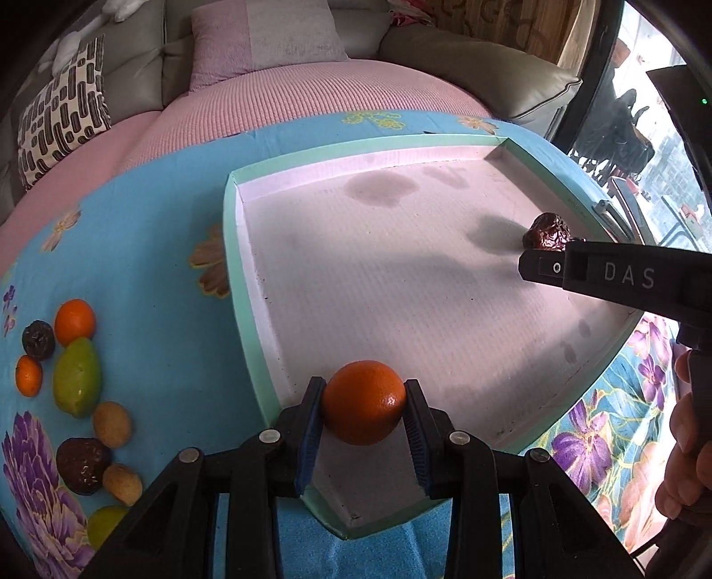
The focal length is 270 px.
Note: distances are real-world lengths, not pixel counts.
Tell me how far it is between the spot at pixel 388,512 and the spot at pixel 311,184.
22.7 centimeters.
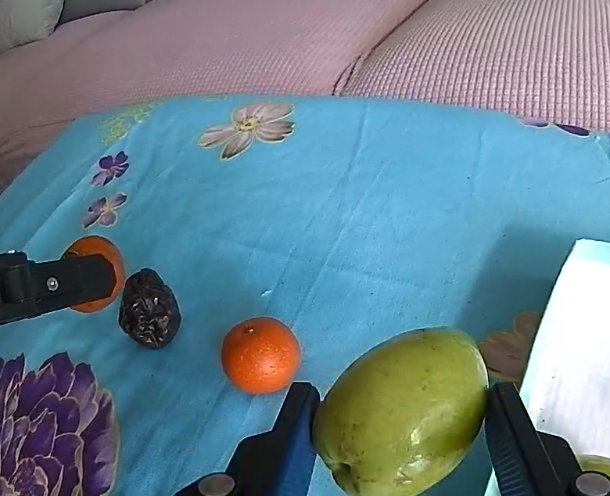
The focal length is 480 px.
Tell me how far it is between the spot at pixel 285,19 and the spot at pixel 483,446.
61.0 centimeters.
